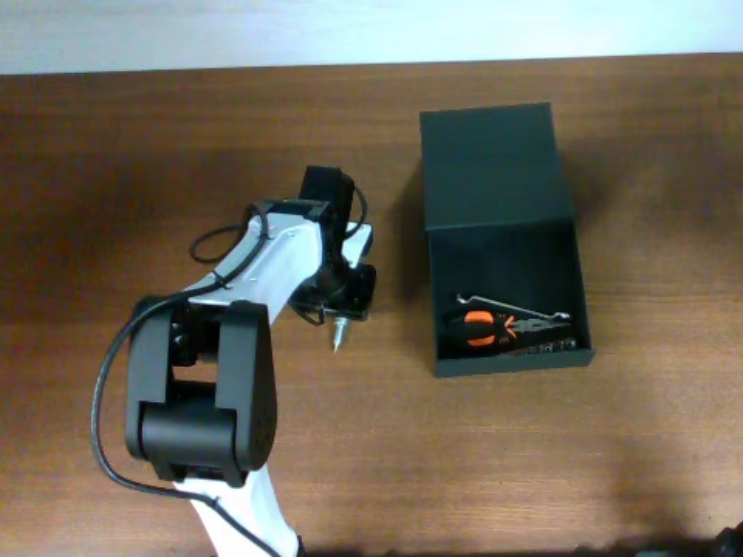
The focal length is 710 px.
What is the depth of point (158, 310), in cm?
50.4
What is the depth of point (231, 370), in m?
0.50
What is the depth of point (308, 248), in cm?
66.0
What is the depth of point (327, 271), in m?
0.77
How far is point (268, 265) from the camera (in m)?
0.58
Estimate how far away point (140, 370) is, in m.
0.50
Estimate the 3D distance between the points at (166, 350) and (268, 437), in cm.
10.0
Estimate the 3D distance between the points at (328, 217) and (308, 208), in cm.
2.3
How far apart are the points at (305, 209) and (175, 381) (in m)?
0.23
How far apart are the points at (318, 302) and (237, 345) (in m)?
0.35
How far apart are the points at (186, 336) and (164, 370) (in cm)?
4.0
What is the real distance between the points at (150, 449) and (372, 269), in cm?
40.4
